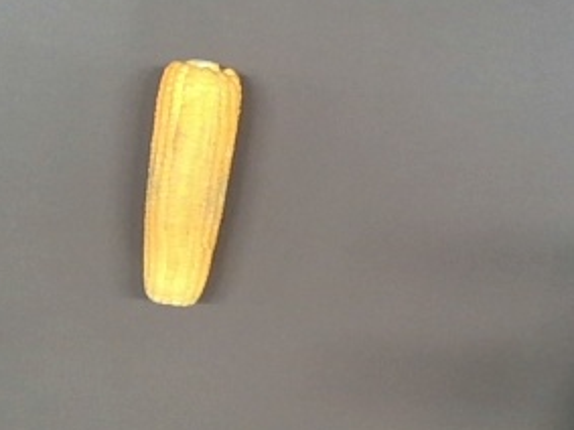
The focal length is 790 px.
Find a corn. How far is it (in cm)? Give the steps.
Location: (199, 94)
Edges: (168, 302), (205, 62)
Span in the image = sqrt((205 - 168)^2 + (302 - 62)^2) = 243 px
True span ≈ 15.2 cm
Distance from the camera = focal length * true span / span in the image = 790 * 15.2 / 243 = 49.4 cm
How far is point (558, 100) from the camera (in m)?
0.518
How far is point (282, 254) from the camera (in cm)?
53.4
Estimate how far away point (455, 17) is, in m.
0.504
